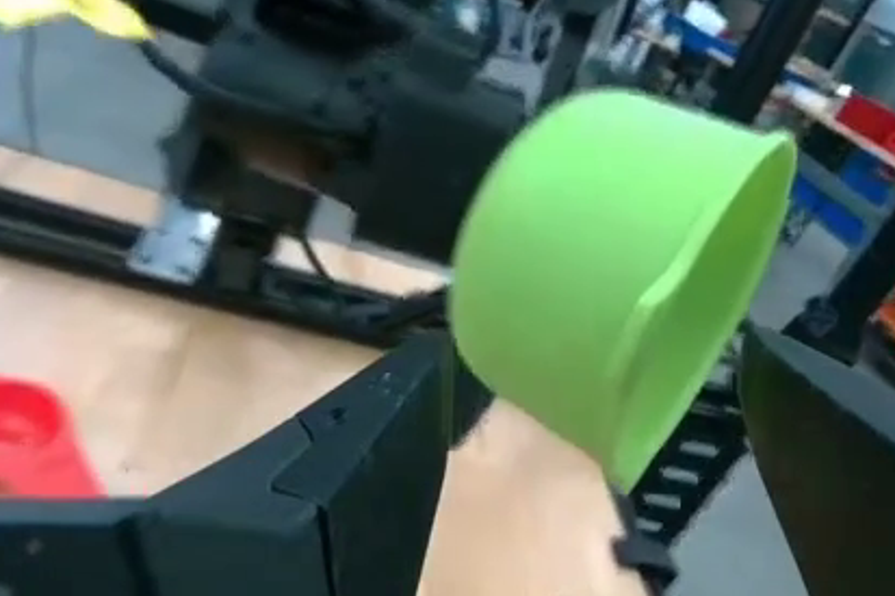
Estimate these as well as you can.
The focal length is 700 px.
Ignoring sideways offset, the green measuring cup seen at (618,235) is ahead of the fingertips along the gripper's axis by 0.025 meters.
